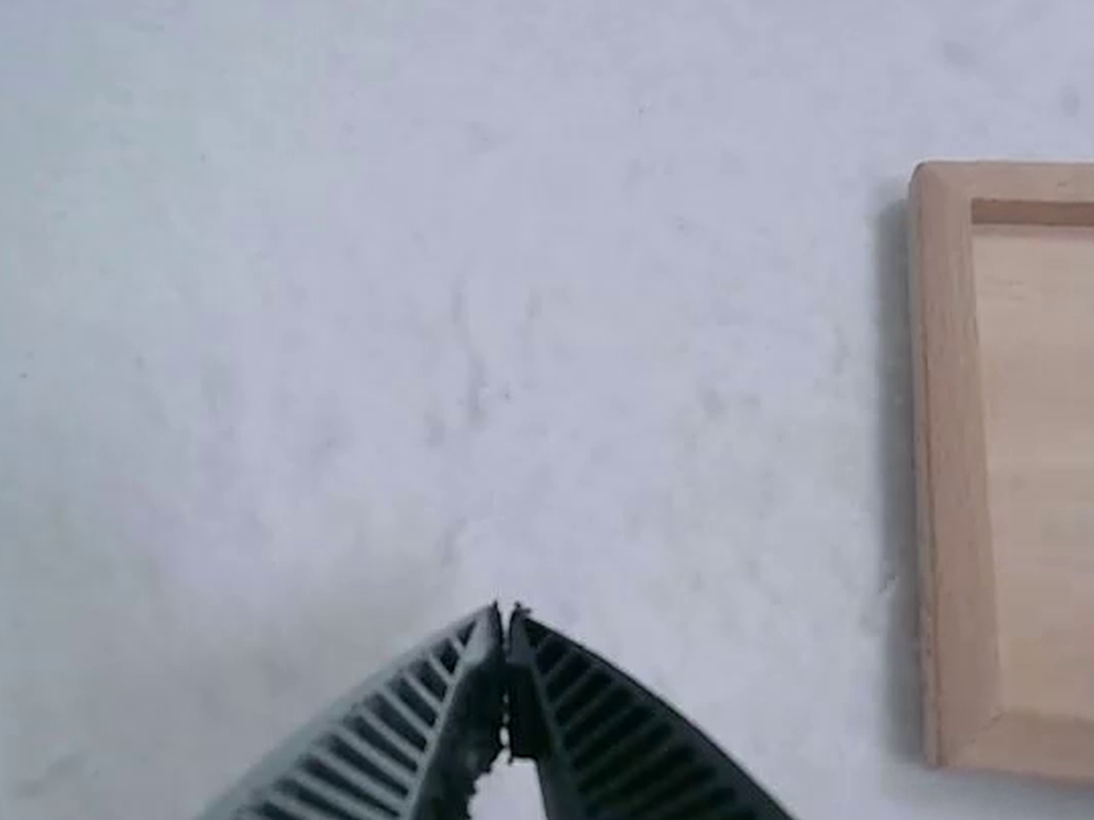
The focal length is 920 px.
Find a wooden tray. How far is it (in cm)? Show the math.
Position in the image: (1056, 272)
Opposite edges: (1057, 165), (1057, 776)
Size in the image = 776 - 165 = 611 px
True size ≈ 12.3 cm
Distance from the camera = focal length × true size / size in the image = 920 × 12.3 / 611 = 18.5 cm
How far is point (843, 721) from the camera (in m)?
0.17
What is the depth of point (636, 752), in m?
0.10
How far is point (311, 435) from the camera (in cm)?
19.1
